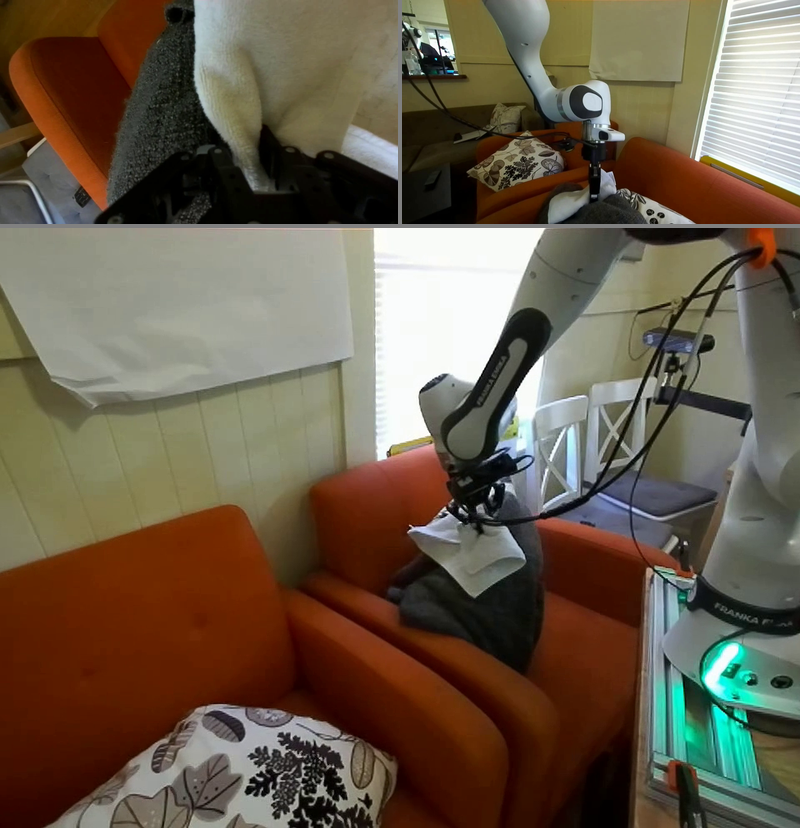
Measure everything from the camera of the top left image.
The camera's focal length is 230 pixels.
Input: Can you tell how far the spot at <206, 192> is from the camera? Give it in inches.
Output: about 4.8 in
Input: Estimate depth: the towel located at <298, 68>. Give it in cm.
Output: about 14.9 cm
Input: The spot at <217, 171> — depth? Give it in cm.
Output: about 10.1 cm
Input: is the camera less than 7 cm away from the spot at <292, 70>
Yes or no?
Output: no
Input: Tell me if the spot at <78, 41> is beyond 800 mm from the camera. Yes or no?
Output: no
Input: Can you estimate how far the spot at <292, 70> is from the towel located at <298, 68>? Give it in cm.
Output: about 0.4 cm
